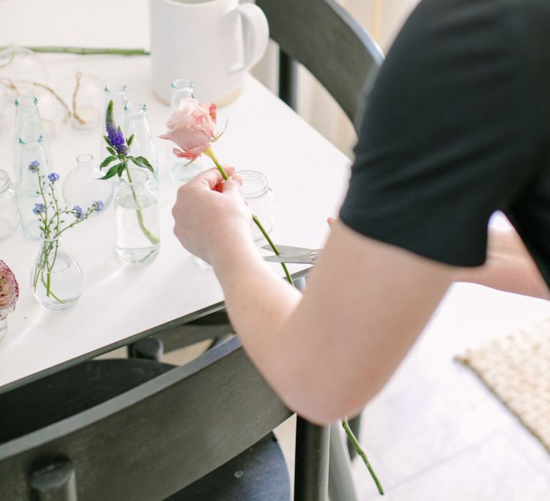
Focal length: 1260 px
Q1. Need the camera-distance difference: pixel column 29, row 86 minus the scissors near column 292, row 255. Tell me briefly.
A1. Around 0.33 metres deeper.

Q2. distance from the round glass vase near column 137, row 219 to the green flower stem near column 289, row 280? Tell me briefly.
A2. Best guess: 0.20 metres.

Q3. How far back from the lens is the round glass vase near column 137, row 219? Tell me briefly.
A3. Looks like 1.43 metres.

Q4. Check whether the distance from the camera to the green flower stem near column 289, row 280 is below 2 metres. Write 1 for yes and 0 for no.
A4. 1

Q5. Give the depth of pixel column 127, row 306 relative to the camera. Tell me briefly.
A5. 1.39 metres or so.

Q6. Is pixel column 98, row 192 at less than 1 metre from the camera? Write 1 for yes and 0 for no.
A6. 0

